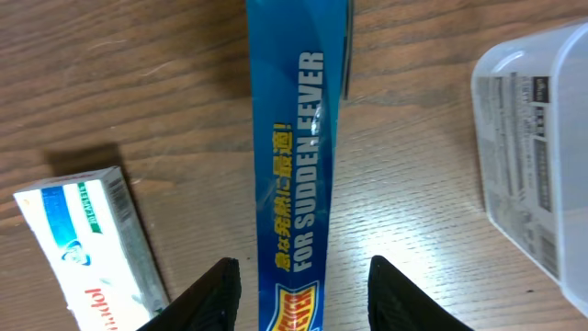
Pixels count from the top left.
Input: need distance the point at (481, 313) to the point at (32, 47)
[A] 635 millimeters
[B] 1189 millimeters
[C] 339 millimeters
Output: C
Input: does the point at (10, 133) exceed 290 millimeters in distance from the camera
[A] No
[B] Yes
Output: A
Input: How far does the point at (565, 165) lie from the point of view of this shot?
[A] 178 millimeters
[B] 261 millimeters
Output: A
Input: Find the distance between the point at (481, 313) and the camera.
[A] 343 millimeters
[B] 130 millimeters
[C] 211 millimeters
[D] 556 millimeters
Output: C
